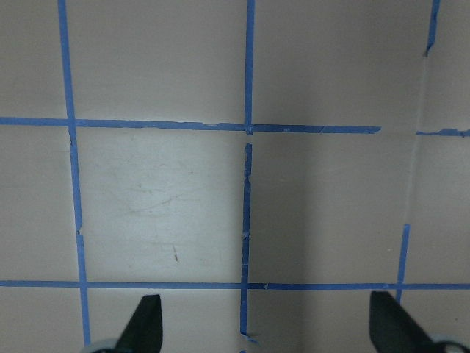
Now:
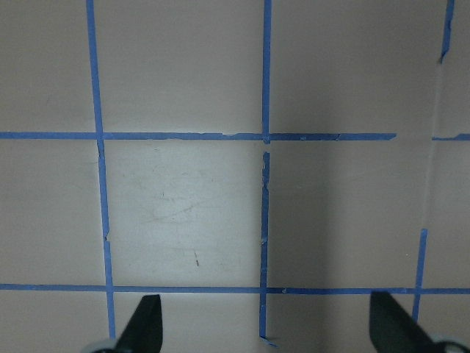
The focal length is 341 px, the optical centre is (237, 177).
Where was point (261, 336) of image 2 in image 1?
[241, 332]
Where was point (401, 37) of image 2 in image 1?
[388, 27]
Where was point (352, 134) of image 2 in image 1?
[336, 126]
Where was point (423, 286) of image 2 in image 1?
[405, 281]
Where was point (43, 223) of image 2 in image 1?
[11, 216]
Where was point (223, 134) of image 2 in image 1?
[204, 123]
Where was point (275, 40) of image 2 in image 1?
[259, 26]
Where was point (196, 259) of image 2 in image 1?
[175, 254]
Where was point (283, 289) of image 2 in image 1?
[265, 284]
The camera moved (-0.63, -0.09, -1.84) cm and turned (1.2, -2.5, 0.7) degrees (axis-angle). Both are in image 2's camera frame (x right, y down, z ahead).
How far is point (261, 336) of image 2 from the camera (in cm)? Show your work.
Match in image 1: (241, 332)
Lens distortion: small
Corrected for the turn = (241, 332) rotated by (-1.2, 2.5, -0.7) degrees = (258, 341)
Disparity in y = 341 - 336 = 5 px, too small to triangulate
Estimated depth ≈ 54.7 cm
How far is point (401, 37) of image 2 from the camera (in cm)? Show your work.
Match in image 1: (388, 27)
Lens distortion: small
Corrected for the turn = (388, 27) rotated by (-1.2, 2.5, -0.7) degrees = (403, 31)
Disparity in y = 31 - 37 = -6 px, too small to triangulate
Estimated depth ≈ 46.1 cm
